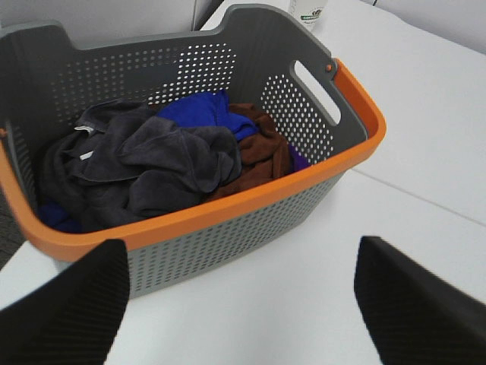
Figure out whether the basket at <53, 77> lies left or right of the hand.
left
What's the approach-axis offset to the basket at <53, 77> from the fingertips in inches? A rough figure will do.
about 14 inches
